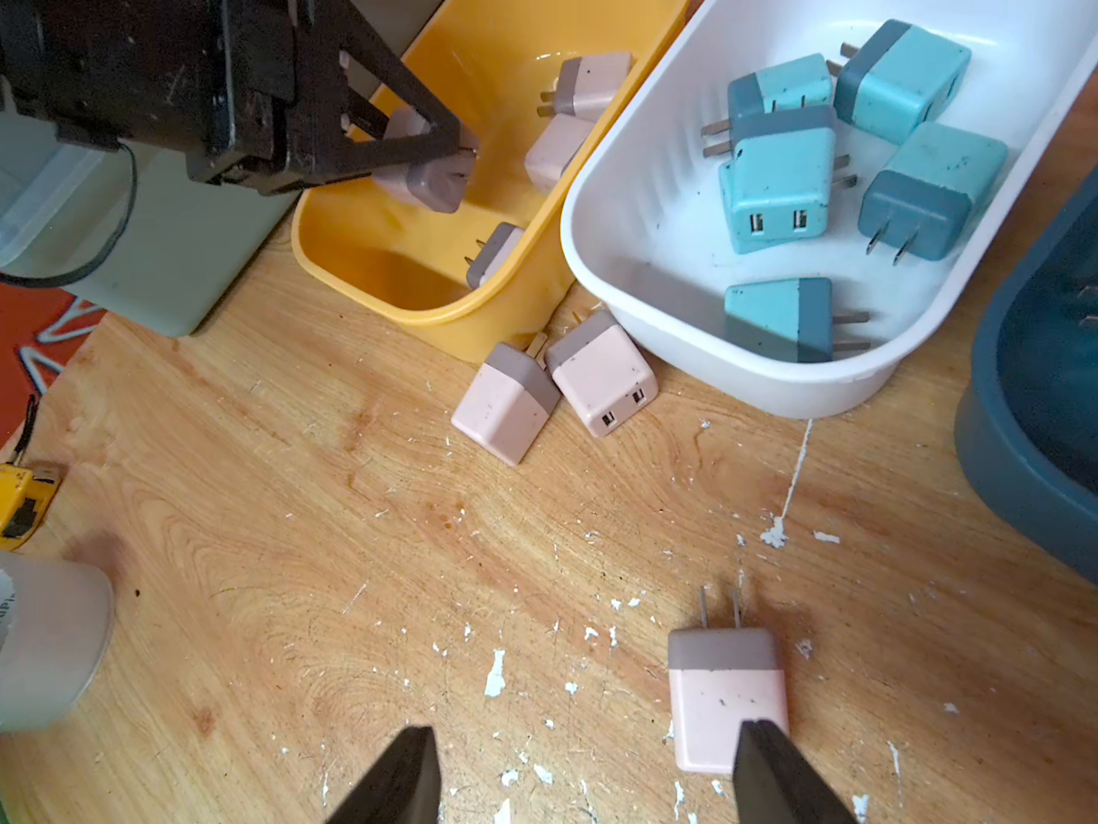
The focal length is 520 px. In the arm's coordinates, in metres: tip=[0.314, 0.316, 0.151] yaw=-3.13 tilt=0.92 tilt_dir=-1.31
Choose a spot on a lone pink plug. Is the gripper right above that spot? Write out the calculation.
Lone pink plug: pixel (723, 692)
Going straight down, the gripper lands at: (678, 726)
Gap right in the picture: about 0.018 m
Gap up in the picture: about 0.012 m
Picture right, in the arm's axes = (cos(yaw), sin(yaw)) = (cos(-3.13), sin(-3.13)) = (-1.000, -0.012)
Picture up, in the arm's axes = (-sin(yaw), cos(yaw)) = (0.012, -1.000)
Move = gap right * picture right + gap up * picture up = 0.018 * (-1.000, -0.012) + 0.012 * (0.012, -1.000) = (-0.018, -0.012) m
Target = tip + move = (0.314, 0.316) + (-0.018, -0.012) = (0.296, 0.304) m
Length of the move = sqrt((-0.018)^2 + (-0.012)^2) = 0.022 m
Lined up (within 0.02 m)? 0.022 >= 0.02, so no
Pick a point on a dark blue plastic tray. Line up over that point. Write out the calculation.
Dark blue plastic tray: pixel (1065, 517)
Going straight down, the gripper lands at: (678, 726)
Gap right in the picture: about 0.123 m
Gap up in the picture: about 0.057 m
Picture right, in the arm's axes = (cos(yaw), sin(yaw)) = (cos(-3.13), sin(-3.13)) = (-1.000, -0.012)
Picture up, in the arm's axes = (-sin(yaw), cos(yaw)) = (0.012, -1.000)
Move = gap right * picture right + gap up * picture up = 0.123 * (-1.000, -0.012) + 0.057 * (0.012, -1.000) = (-0.122, -0.058) m
Target = tip + move = (0.314, 0.316) + (-0.122, -0.058) = (0.192, 0.258) m
Length of the move = sqrt((-0.122)^2 + (-0.058)^2) = 0.135 m
Already lined up (within 0.02 m)? 0.135 >= 0.02, so no
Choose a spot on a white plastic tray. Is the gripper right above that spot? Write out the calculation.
White plastic tray: pixel (661, 265)
Going straight down, the gripper lands at: (678, 726)
Gap right in the picture: about 0.001 m
Gap up in the picture: about 0.214 m
Picture right, in the arm's axes = (cos(yaw), sin(yaw)) = (cos(-3.13), sin(-3.13)) = (-1.000, -0.012)
Picture up, in the arm's axes = (-sin(yaw), cos(yaw)) = (0.012, -1.000)
Move = gap right * picture right + gap up * picture up = 0.001 * (-1.000, -0.012) + 0.214 * (0.012, -1.000) = (0.002, -0.214) m
Target = tip + move = (0.314, 0.316) + (0.002, -0.214) = (0.316, 0.102) m
Length of the move = sqrt(0.002^2 + (-0.214)^2) = 0.214 m
Lined up (within 0.02 m)? 0.214 >= 0.02, so no
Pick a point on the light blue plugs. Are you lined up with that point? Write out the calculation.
Light blue plugs: pixel (774, 180)
Going straight down, the gripper lands at: (678, 726)
Gap right in the picture: about 0.058 m
Gap up in the picture: about 0.199 m
Picture right, in the arm's axes = (cos(yaw), sin(yaw)) = (cos(-3.13), sin(-3.13)) = (-1.000, -0.012)
Picture up, in the arm's axes = (-sin(yaw), cos(yaw)) = (0.012, -1.000)
Move = gap right * picture right + gap up * picture up = 0.058 * (-1.000, -0.012) + 0.199 * (0.012, -1.000) = (-0.056, -0.200) m
Target = tip + move = (0.314, 0.316) + (-0.056, -0.200) = (0.258, 0.116) m
Length of the move = sqrt((-0.056)^2 + (-0.200)^2) = 0.208 m
Lined up (within 0.02 m)? 0.208 >= 0.02, so no
